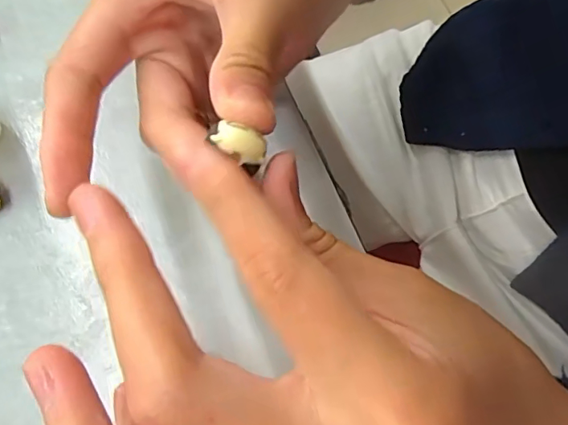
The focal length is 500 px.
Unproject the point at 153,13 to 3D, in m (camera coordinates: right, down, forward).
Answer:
(-0.041, -0.063, 0.155)

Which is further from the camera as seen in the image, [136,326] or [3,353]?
[3,353]

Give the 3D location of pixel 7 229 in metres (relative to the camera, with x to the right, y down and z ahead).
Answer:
(-0.112, 0.007, 0.197)

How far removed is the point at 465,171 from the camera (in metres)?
0.36

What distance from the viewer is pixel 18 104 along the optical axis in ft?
0.70

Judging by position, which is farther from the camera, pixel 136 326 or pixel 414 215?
pixel 414 215

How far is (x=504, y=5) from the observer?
376 millimetres

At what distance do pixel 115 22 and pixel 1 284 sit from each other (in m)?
0.11

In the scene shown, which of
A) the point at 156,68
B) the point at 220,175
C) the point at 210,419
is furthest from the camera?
the point at 156,68

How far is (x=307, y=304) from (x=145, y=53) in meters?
0.10

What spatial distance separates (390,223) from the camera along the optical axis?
1.421 ft

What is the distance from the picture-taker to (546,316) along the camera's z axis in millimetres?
346

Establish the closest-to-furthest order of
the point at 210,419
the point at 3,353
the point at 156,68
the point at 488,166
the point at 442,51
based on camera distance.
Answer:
the point at 210,419 < the point at 156,68 < the point at 3,353 < the point at 488,166 < the point at 442,51

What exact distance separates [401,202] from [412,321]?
0.943 ft

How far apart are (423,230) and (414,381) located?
0.31 meters

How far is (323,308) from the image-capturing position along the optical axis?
104 mm

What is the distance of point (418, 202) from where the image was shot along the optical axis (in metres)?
0.40

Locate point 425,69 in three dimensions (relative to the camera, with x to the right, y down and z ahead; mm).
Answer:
(109, -110, 388)

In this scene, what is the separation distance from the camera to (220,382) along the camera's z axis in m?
0.10

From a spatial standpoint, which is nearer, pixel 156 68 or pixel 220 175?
pixel 220 175

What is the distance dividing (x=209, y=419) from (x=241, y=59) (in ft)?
0.30

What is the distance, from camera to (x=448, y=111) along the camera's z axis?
14.40 inches

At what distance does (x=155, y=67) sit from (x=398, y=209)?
0.943 feet
